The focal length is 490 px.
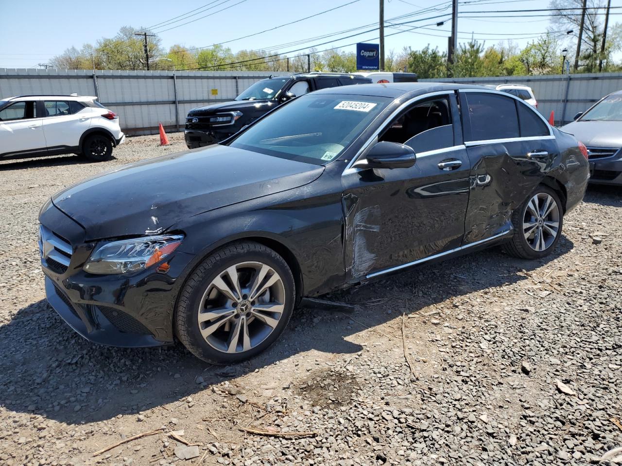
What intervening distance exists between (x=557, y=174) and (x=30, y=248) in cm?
561

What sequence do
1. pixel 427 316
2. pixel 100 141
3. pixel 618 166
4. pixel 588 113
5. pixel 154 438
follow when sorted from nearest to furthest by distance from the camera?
pixel 154 438, pixel 427 316, pixel 618 166, pixel 588 113, pixel 100 141

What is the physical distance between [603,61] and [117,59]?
58.2 meters

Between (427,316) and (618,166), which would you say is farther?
(618,166)

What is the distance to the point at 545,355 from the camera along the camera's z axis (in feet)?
10.7

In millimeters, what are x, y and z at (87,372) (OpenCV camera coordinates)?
(-1396, 872, 3035)

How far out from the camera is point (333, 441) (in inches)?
98.1

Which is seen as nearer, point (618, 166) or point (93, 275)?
point (93, 275)

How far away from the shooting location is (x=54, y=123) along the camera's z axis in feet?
38.8

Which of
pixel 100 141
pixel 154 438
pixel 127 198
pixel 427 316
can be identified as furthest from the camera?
pixel 100 141

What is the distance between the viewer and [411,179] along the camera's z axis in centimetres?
366

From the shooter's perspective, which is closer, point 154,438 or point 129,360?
point 154,438

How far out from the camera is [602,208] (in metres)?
7.04

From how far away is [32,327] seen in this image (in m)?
3.60

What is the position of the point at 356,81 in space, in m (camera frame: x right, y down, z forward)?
(1.15, -3.80, 12.21)

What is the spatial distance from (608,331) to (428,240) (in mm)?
1442

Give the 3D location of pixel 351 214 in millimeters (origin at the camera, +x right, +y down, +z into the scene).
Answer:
(282, -126, 3377)

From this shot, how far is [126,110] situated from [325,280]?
60.8 feet

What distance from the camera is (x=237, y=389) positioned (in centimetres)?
291

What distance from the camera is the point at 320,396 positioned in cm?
284

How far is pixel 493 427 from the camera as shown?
2.58 m

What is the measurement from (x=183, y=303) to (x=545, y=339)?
2.51 meters

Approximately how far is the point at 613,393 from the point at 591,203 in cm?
539
